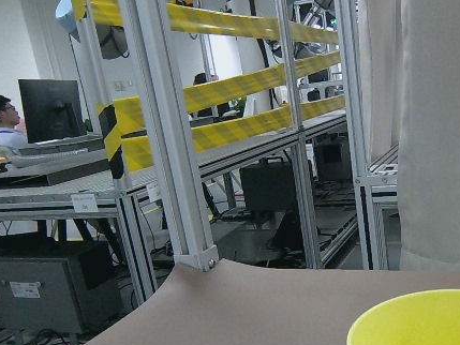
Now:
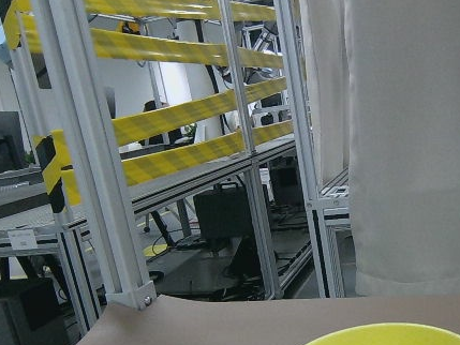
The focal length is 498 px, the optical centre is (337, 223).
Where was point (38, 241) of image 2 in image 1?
[98, 205]
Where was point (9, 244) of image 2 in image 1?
[72, 207]
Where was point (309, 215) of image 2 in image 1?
[357, 192]
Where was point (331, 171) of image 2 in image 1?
[380, 149]
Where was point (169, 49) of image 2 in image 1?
[223, 22]
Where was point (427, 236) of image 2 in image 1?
out of view
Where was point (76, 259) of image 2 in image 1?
[133, 224]
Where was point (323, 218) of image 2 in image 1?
[370, 194]
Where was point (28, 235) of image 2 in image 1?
[90, 199]
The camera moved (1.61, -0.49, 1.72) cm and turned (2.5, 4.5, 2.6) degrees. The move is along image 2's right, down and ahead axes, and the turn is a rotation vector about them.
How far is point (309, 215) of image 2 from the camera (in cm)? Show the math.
Same point in image 1: (357, 192)
Lens distortion: small
Without the rotation = (357, 192) rotated by (-2.5, -4.5, -2.6) degrees = (317, 214)
Shift in x = 317 - 309 = 8 px, too small to triangulate
Estimated depth ≈ 106.5 cm
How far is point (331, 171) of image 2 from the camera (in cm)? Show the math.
Same point in image 1: (380, 149)
Lens distortion: small
Without the rotation = (380, 149) rotated by (-2.5, -4.5, -2.6) degrees = (338, 170)
Shift in x = 338 - 331 = 7 px, too small to triangulate
Estimated depth ≈ 122.5 cm
